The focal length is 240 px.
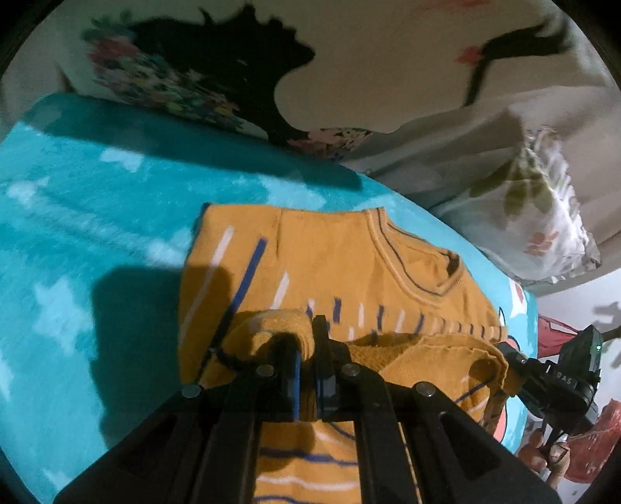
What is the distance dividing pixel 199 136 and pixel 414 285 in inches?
9.14

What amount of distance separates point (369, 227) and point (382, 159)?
14.0 centimetres

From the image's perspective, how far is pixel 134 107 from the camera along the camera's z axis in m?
0.135

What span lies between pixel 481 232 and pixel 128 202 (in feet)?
1.394

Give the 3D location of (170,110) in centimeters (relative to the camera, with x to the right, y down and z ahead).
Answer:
(-10.8, -11.8, 13.9)

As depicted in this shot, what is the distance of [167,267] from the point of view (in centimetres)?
13.6

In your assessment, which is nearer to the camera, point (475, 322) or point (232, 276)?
point (232, 276)

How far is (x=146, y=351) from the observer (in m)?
0.116

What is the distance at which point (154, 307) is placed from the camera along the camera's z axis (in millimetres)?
126

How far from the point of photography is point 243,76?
0.325ft

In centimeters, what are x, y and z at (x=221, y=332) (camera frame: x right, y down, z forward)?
(-4.8, 4.1, 12.3)

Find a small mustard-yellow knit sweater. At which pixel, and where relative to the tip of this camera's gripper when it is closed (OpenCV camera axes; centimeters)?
(349, 264), offset (3.3, -3.1, 5.4)

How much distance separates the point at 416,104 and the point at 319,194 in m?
0.114

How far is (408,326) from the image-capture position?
0.189 meters

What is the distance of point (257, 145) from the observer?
185 millimetres

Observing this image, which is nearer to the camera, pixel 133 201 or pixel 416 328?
pixel 133 201

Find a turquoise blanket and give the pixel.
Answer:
[97, 233]

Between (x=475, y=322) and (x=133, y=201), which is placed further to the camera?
(x=475, y=322)

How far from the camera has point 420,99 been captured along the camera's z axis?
11.1cm
